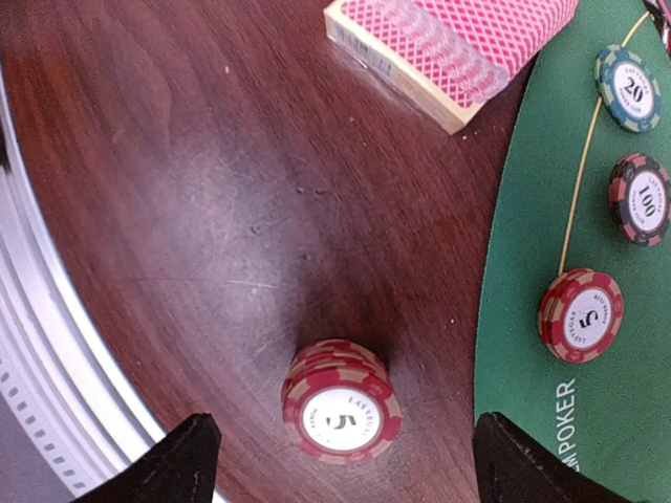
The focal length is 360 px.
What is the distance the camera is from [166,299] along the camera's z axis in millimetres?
142

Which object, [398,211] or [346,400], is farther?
[398,211]

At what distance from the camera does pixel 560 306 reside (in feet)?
0.401

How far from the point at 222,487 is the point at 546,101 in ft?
0.797

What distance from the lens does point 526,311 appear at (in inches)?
5.26

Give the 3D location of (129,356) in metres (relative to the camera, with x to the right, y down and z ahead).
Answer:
(-0.102, 0.052, 0.146)

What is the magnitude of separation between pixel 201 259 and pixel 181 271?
0.011 metres

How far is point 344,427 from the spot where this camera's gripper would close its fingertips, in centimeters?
1.7

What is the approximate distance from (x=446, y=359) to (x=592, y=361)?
3.03 inches

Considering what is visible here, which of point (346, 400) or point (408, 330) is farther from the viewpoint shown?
point (408, 330)

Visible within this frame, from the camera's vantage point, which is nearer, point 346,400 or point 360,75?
point 346,400

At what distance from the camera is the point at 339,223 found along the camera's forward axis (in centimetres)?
13.5

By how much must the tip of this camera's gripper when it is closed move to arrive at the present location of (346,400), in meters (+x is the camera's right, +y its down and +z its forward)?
(0.000, -0.006, 0.015)

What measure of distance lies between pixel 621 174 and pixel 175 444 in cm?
18.5

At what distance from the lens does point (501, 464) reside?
77 mm

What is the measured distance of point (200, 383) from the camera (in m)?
0.146

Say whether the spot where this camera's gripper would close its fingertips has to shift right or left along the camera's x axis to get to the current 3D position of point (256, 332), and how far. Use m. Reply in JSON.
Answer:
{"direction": "left", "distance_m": 0.036}

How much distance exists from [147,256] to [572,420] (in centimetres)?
21.9

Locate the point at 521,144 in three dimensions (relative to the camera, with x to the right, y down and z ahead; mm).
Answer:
(72, -42, 125)

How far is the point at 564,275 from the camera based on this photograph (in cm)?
12.9

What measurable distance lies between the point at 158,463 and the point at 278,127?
0.391 ft

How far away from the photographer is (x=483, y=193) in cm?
13.1

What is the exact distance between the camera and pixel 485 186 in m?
0.131

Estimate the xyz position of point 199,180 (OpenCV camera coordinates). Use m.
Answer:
(-0.057, -0.028, 0.135)

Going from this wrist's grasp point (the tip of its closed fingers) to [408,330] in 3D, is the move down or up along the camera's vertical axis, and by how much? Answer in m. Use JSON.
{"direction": "up", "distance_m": 0.022}
